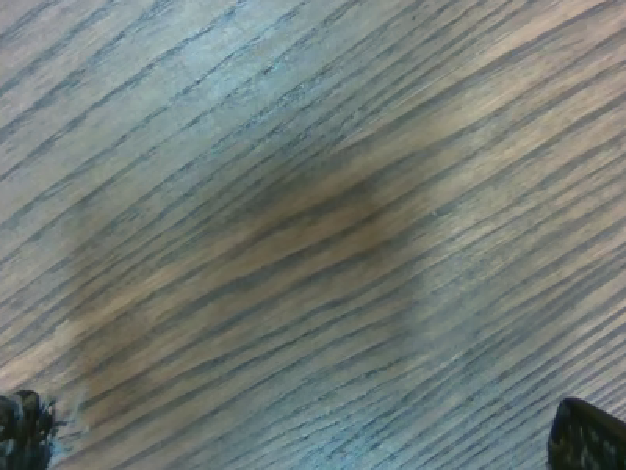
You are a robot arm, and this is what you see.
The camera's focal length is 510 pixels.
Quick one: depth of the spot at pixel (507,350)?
Around 15.5 centimeters.
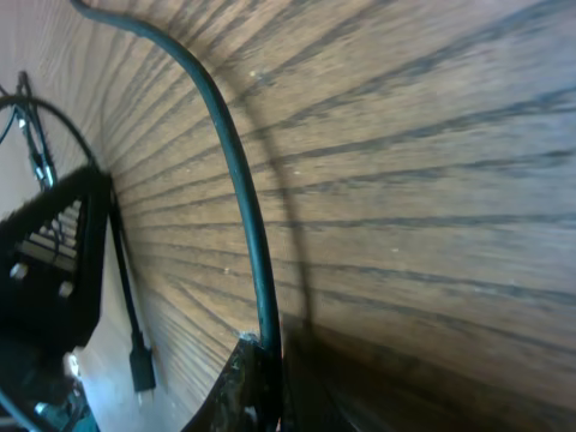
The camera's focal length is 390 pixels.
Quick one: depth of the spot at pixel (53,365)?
Around 16.5 centimeters.
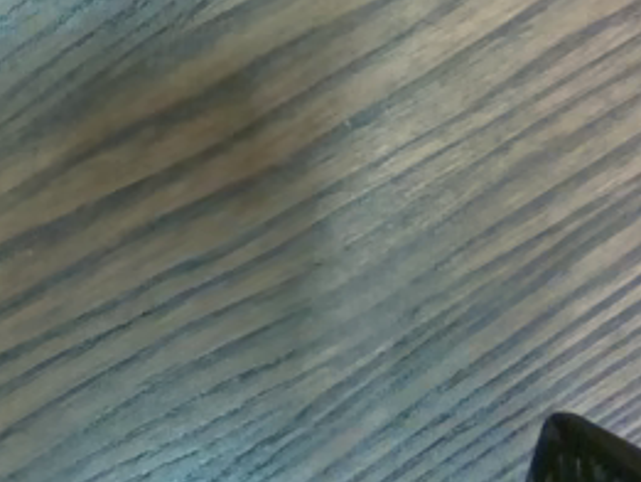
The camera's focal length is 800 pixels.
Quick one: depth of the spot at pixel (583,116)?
Around 16.2 centimeters.
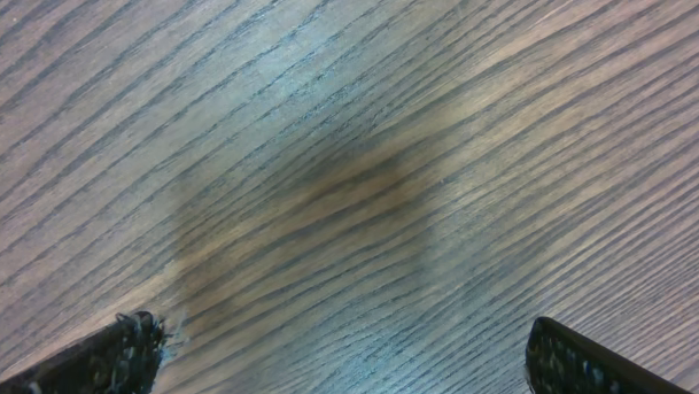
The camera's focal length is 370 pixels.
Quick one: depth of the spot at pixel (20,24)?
Around 13.0 centimeters.
